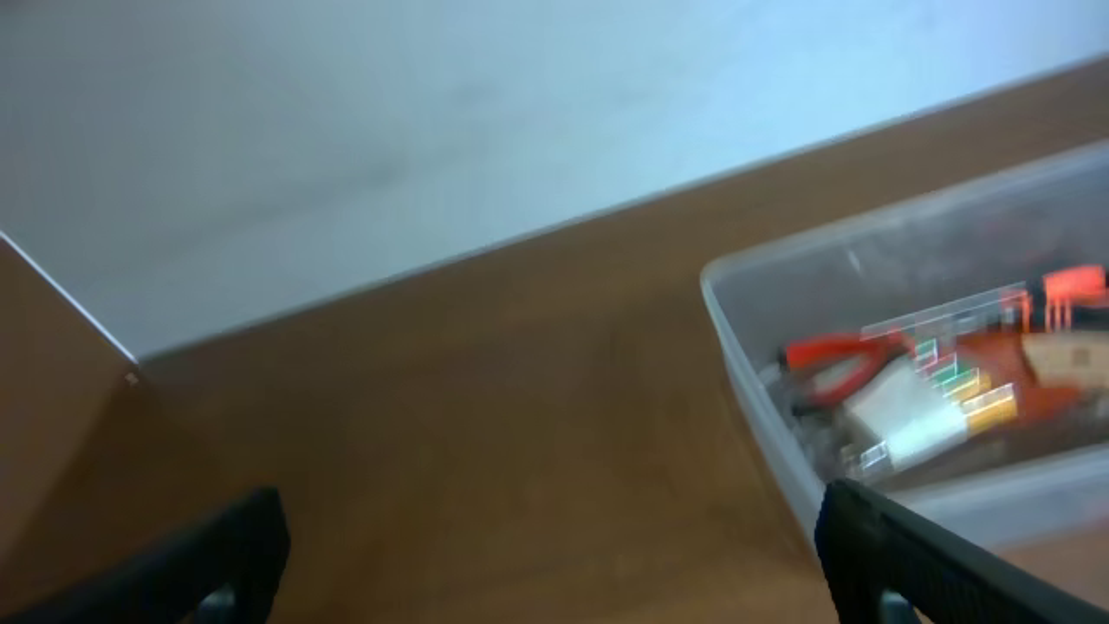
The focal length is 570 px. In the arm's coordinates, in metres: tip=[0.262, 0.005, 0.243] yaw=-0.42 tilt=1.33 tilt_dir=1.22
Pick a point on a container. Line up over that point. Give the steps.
Container: pixel (1011, 226)
Going straight down, the gripper lands: below the picture
Error right in the picture ≈ 0.262 m
Error up in the picture ≈ 0.271 m
Picture right, in the arm's axes = (cos(yaw), sin(yaw)) = (cos(-0.42), sin(-0.42)) = (0.913, -0.408)
Picture up, in the arm's axes = (-sin(yaw), cos(yaw)) = (0.408, 0.913)
Move = error right · picture right + error up · picture up = 0.262 · (0.913, -0.408) + 0.271 · (0.408, 0.913) = (0.350, 0.141) m
Goal = tip + move = (0.262, 0.005) + (0.350, 0.141) = (0.612, 0.146) m
Distance to move = √(0.350² + 0.141²) = 0.377 m
Lined up before the move (within 0.02 m)? 0.377 ≥ 0.02, so no
